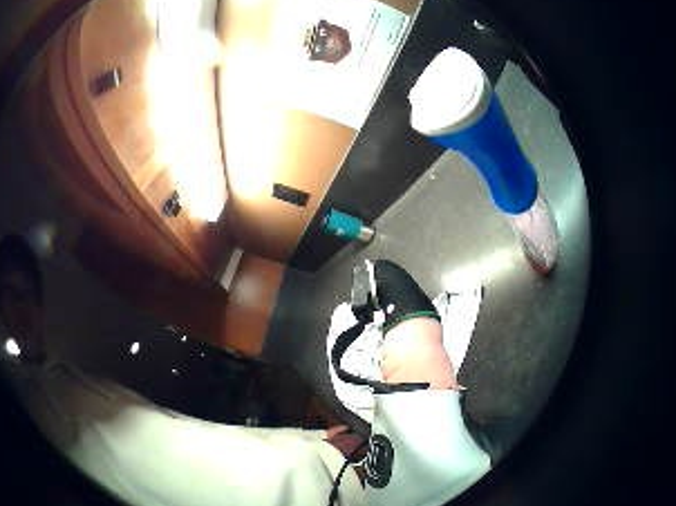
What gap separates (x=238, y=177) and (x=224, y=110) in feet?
0.795

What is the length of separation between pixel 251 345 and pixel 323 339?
1.772 ft

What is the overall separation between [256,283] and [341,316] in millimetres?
727

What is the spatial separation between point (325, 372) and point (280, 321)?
1.784 ft

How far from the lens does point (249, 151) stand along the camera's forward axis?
0.404 metres

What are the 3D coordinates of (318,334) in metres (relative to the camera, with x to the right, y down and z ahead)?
(-0.075, 0.388, 0.781)

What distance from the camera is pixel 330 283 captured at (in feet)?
2.869

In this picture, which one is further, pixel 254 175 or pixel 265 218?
pixel 265 218

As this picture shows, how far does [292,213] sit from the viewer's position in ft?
2.151

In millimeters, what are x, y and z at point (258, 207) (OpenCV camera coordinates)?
(-312, -186, 628)

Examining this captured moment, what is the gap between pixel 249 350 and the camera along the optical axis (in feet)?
2.963

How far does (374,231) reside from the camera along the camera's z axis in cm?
63.4

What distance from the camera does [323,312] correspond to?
83.2 centimetres

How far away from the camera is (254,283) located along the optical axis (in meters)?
1.019

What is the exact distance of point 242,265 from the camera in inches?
39.88

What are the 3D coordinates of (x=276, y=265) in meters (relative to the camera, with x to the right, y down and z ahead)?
(-0.406, 0.086, 1.111)

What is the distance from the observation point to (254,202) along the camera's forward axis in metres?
0.604

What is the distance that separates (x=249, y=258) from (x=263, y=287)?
0.707ft

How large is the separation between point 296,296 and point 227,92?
1.097 meters
